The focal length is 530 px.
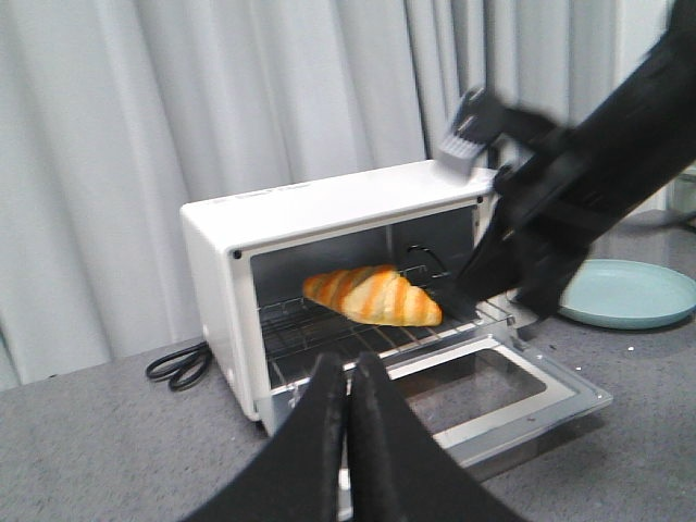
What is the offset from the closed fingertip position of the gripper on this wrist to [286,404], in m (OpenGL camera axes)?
(-0.057, -0.120, -0.384)

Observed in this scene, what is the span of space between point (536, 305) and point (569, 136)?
0.344ft

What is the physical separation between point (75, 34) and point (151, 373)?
0.399 meters

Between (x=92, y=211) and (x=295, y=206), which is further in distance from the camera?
(x=92, y=211)

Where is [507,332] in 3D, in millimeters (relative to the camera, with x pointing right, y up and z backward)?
(177, -104, -600)

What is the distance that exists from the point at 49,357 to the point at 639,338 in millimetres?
717

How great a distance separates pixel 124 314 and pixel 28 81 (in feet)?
0.977

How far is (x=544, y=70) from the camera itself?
2.954ft

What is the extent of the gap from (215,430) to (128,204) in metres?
0.302

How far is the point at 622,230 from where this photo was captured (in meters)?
1.014

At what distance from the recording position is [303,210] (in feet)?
1.760

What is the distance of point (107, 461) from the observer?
51.5 centimetres

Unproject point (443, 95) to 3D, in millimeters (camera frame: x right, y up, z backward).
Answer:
(142, 216, -805)

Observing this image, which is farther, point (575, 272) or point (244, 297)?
point (244, 297)

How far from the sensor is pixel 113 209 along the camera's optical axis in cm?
66.5

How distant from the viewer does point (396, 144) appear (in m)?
0.813

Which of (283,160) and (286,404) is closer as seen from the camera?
(286,404)

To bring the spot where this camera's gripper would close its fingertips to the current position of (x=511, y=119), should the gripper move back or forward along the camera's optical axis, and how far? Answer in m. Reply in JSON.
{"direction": "forward", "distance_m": 0.187}

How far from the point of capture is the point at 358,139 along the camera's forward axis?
30.68 inches

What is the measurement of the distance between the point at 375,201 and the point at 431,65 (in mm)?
336

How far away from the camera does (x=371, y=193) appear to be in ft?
1.893

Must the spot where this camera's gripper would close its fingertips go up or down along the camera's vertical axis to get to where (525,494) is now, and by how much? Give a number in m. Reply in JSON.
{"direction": "down", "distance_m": 0.167}

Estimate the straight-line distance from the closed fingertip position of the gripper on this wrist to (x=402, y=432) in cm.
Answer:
3.8

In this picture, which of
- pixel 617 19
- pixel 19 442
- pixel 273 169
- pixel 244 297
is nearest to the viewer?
pixel 244 297

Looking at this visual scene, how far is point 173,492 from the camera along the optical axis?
46.7 cm

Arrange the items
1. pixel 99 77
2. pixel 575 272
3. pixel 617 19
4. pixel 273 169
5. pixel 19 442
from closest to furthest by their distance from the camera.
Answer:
pixel 575 272 < pixel 19 442 < pixel 99 77 < pixel 273 169 < pixel 617 19

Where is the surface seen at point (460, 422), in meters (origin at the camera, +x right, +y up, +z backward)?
(0.107, -0.175, -0.516)
